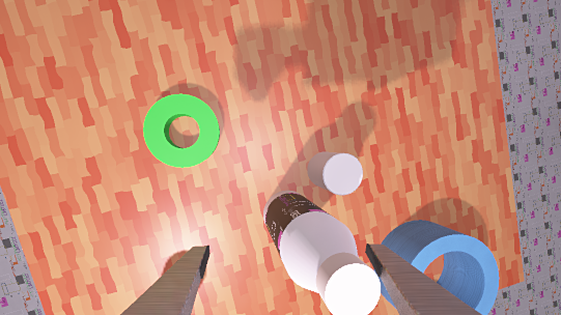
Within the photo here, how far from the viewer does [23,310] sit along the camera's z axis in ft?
2.923

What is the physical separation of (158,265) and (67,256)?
85 millimetres

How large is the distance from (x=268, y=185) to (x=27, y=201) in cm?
22.9

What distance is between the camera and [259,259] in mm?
260

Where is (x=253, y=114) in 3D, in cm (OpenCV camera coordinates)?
(-3.0, -4.4, 25.1)

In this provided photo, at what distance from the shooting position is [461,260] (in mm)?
285

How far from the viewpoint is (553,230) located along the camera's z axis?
144.5 centimetres

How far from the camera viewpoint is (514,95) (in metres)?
1.342

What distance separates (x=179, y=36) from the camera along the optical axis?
23.2 cm

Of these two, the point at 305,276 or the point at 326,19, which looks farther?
the point at 326,19

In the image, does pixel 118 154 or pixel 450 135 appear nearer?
pixel 118 154

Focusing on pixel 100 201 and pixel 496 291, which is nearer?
pixel 100 201

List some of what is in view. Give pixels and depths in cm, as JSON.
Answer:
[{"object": "cylinder", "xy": [335, 172], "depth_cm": 22.5}, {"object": "bottle", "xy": [321, 255], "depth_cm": 14.0}]

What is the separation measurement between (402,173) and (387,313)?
0.555 ft

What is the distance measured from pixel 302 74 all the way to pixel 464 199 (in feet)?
0.813

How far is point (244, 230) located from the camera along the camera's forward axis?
0.837 ft

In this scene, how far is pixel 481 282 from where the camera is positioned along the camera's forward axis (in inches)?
10.50

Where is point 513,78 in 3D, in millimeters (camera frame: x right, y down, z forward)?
(1162, -398, 1335)
